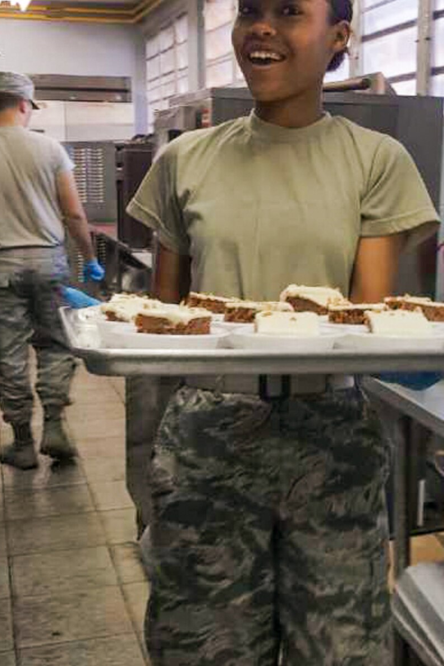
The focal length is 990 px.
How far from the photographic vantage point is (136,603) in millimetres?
3091

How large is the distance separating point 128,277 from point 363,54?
1868 millimetres

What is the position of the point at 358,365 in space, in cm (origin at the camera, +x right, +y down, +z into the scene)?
(17, 4, 124)

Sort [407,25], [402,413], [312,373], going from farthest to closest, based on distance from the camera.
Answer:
[407,25] → [402,413] → [312,373]

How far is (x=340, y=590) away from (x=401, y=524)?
2.94 feet

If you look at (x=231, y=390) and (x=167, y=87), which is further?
(x=167, y=87)

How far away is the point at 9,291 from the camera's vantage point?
4.45 metres

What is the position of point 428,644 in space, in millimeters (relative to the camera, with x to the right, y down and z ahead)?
(441, 666, 2066)

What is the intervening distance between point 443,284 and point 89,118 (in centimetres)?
770

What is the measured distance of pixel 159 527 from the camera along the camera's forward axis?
4.91 ft

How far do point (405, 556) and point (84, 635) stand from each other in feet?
3.50

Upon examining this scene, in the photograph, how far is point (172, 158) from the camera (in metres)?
1.61

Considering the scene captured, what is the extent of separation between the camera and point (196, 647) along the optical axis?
148cm

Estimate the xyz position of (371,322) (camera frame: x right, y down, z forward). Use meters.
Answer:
(0.21, -0.01, 1.38)

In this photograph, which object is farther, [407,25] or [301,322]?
[407,25]

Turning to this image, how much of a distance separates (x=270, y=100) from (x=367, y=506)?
0.63 m

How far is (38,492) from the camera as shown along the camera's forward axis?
4.22 meters

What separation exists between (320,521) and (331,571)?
8cm

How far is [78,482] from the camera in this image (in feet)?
14.2

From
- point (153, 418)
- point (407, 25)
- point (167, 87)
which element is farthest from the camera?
point (167, 87)

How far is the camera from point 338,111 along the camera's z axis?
357 centimetres

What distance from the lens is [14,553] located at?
3529 millimetres

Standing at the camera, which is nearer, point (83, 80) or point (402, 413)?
point (402, 413)
